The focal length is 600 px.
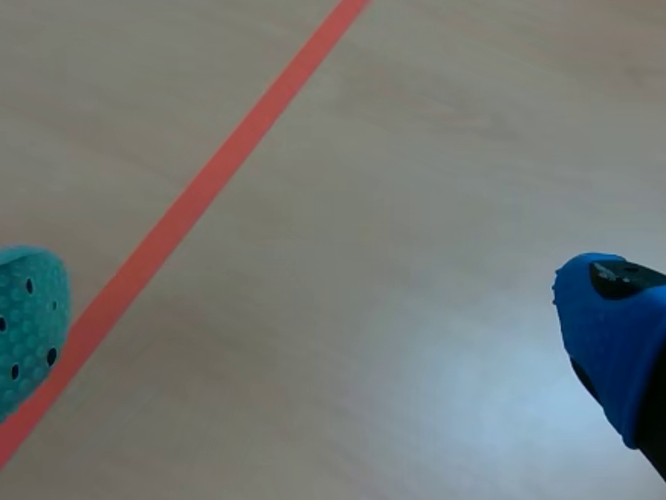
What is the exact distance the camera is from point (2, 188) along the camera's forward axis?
388mm

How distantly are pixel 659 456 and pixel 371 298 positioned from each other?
263 mm

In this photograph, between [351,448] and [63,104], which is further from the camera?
[63,104]

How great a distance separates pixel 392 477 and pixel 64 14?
16.52 inches

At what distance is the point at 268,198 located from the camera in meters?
0.39

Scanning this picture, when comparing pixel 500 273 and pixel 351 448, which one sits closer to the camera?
pixel 351 448

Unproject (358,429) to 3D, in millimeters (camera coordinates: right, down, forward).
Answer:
(14, 94, 311)

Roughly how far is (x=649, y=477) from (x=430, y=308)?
0.15 meters

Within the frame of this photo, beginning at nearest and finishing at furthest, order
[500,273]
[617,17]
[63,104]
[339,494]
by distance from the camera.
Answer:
[339,494] → [500,273] → [63,104] → [617,17]

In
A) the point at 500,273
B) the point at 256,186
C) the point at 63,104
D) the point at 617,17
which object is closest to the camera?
the point at 500,273

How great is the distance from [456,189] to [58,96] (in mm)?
284

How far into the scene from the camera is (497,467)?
0.988 feet

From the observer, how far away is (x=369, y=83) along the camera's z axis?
1.437 feet

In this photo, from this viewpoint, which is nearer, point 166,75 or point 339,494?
point 339,494

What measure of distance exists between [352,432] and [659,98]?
33.8 cm

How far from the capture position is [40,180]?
39.1 centimetres

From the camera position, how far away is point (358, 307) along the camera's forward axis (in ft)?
1.14

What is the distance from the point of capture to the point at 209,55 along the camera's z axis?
0.45m

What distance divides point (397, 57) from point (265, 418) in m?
0.28

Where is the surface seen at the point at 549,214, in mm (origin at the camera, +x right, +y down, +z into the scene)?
(141, -23, 380)

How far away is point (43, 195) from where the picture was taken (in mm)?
386

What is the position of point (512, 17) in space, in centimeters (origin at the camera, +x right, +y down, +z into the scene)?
(14.6, -18.9, 47.7)

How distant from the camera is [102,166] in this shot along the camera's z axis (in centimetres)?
39.7
